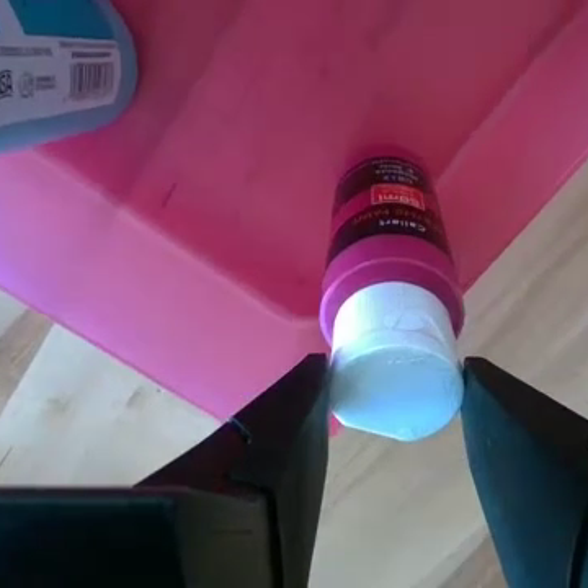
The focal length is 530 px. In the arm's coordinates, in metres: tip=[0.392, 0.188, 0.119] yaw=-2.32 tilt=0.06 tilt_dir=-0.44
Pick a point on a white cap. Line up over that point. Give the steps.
White cap: at (397, 386)
Spot straight below the gripper: (396, 390)
Gap right in the picture ≈ -0.001 m
Gap up in the picture ≈ 0.005 m
Picture right, in the arm's axes = (cos(yaw), sin(yaw)) = (cos(-2.32), sin(-2.32)) = (-0.681, -0.732)
Picture up, in the arm's axes = (-sin(yaw), cos(yaw)) = (0.732, -0.681)
Move = gap right × picture right + gap up × picture up = -0.001 × (-0.681, -0.732) + 0.005 × (0.732, -0.681) = (0.004, -0.003) m
Goal = tip + move = (0.392, 0.188) + (0.004, -0.003) = (0.396, 0.185) m
Distance to move = √(0.004² + (-0.003)²) = 0.005 m
Lined up before moving (within 0.02 m)? 0.005 < 0.02, so yes
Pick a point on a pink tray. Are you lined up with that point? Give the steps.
Pink tray: at (146, 226)
Spot straight below the gripper: (396, 390)
Gap right in the picture ≈ -0.090 m
Gap up in the picture ≈ 0.019 m
Picture right, in the arm's axes = (cos(yaw), sin(yaw)) = (cos(-2.32), sin(-2.32)) = (-0.681, -0.732)
Picture up, in the arm's axes = (-sin(yaw), cos(yaw)) = (0.732, -0.681)
Move = gap right × picture right + gap up × picture up = -0.090 × (-0.681, -0.732) + 0.019 × (0.732, -0.681) = (0.075, 0.053) m
Goal = tip + move = (0.392, 0.188) + (0.075, 0.053) = (0.467, 0.241) m
Distance to move = √(0.075² + 0.053²) = 0.092 m
Lined up (within 0.02 m)? 0.092 ≥ 0.02, so no
